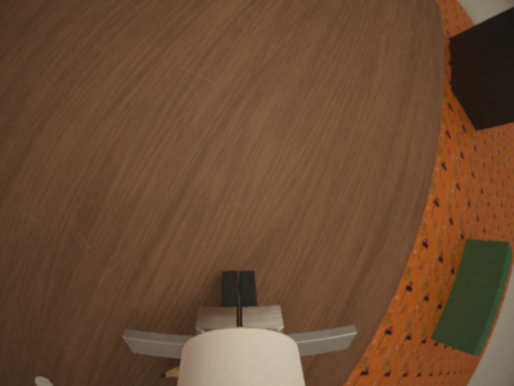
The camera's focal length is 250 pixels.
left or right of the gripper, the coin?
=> left
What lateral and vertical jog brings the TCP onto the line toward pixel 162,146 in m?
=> left: 0.048 metres; up: 0.077 metres
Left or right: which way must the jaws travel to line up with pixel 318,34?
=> right
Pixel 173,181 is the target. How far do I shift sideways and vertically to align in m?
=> left: 0.040 metres; up: 0.057 metres
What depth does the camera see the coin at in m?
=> 0.106 metres
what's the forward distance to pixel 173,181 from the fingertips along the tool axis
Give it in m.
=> 0.028 metres
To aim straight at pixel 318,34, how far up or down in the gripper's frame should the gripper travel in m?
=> up: 0.163 metres
